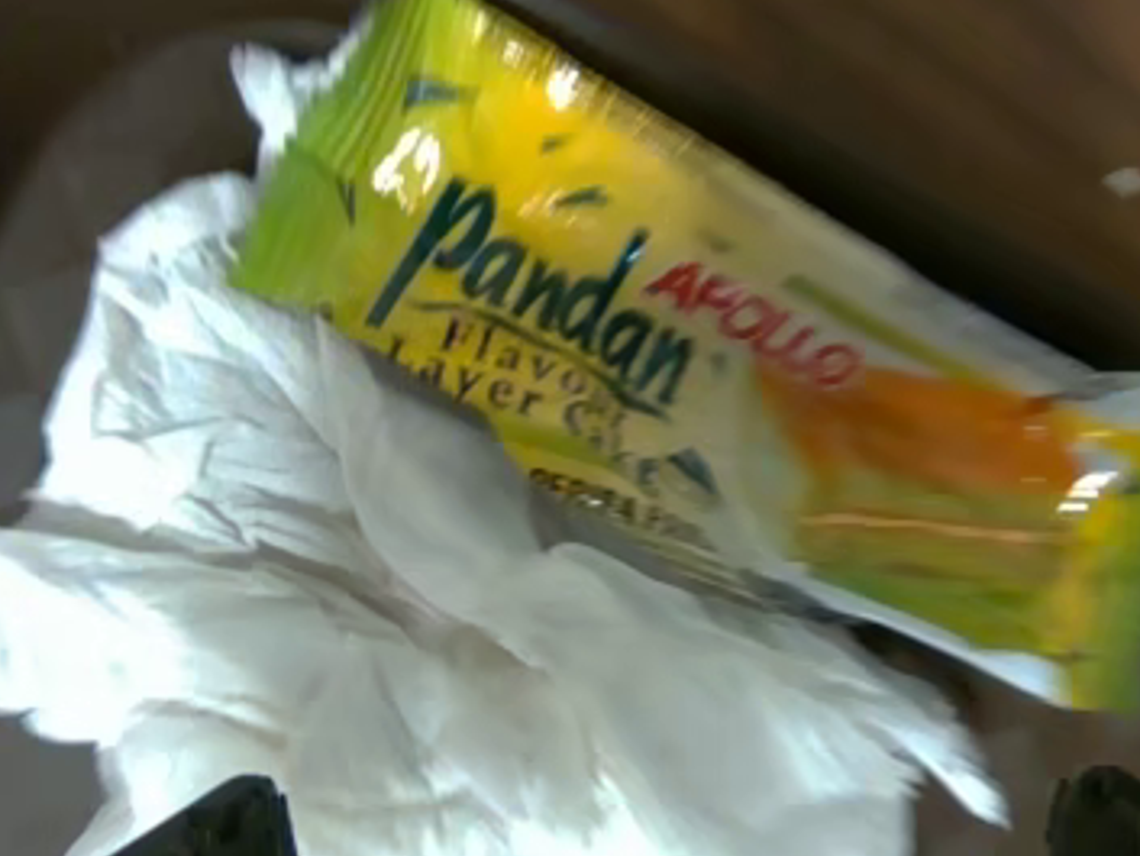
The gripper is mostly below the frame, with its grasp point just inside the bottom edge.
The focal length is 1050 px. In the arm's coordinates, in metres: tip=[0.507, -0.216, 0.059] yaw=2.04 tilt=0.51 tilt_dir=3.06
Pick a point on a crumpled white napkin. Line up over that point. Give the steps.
Crumpled white napkin: pixel (437, 696)
Where the gripper would land: (581, 732)
Error right in the image ≈ -0.017 m
Error up in the image ≈ 0.005 m
Image right, in the arm's axes = (cos(yaw), sin(yaw)) = (cos(2.04), sin(2.04)) = (-0.452, 0.892)
Image up, in the arm's axes = (-sin(yaw), cos(yaw)) = (-0.892, -0.452)
Move = error right · image right + error up · image up = -0.017 · (-0.452, 0.892) + 0.005 · (-0.892, -0.452) = (0.003, -0.017) m
Target = tip + move = (0.507, -0.216) + (0.003, -0.017) = (0.510, -0.233) m
Distance to move = √(0.003² + (-0.017)²) = 0.017 m
Lined up to begin with (within 0.02 m)? 0.017 < 0.02, so yes
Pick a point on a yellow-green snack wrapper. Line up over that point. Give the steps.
Yellow-green snack wrapper: pixel (725, 360)
Where the gripper would land: (581, 732)
Error right in the image ≈ 0.022 m
Error up in the image ≈ 0.046 m
Image right, in the arm's axes = (cos(yaw), sin(yaw)) = (cos(2.04), sin(2.04)) = (-0.452, 0.892)
Image up, in the arm's axes = (-sin(yaw), cos(yaw)) = (-0.892, -0.452)
Move = error right · image right + error up · image up = 0.022 · (-0.452, 0.892) + 0.046 · (-0.892, -0.452) = (-0.051, -0.001) m
Target = tip + move = (0.507, -0.216) + (-0.051, -0.001) = (0.456, -0.217) m
Distance to move = √((-0.051)² + (-0.001)²) = 0.051 m
Lined up to begin with (within 0.02 m)? 0.051 ≥ 0.02, so no
